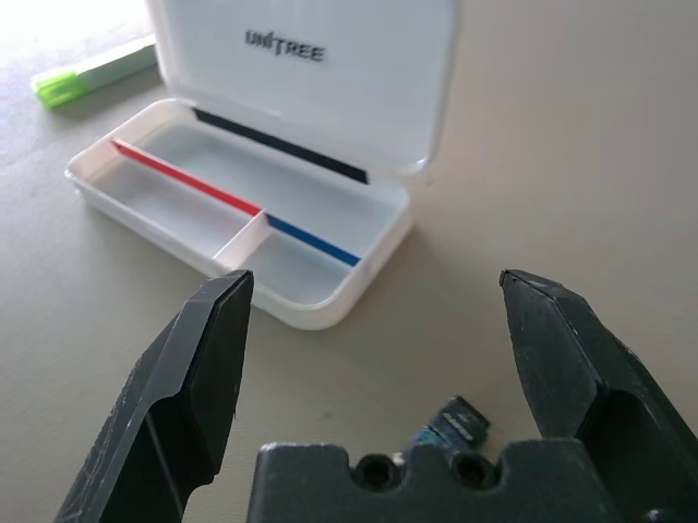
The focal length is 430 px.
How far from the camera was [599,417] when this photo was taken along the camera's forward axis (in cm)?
7.8

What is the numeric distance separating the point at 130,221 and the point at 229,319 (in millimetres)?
169

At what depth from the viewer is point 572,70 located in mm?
289

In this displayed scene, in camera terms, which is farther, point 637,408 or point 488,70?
point 488,70

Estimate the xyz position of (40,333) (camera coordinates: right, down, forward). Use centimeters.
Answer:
(-14.5, 3.5, 20.5)

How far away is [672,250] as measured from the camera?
0.624 feet

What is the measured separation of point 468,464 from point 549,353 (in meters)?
0.042

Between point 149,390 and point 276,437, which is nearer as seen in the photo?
point 149,390

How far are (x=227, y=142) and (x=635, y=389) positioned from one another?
25.6 centimetres

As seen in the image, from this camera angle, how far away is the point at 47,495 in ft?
0.519

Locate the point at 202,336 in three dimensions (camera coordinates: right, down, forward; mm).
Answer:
(-28, 15, 87)

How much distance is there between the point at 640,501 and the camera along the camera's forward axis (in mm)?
72

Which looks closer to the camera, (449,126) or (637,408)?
(637,408)

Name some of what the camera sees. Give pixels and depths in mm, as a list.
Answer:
- small dark block (449, 423): 141 mm

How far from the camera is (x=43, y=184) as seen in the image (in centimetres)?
28.0

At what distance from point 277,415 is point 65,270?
0.149 meters

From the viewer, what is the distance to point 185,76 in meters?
0.273

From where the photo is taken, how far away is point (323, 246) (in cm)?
20.9
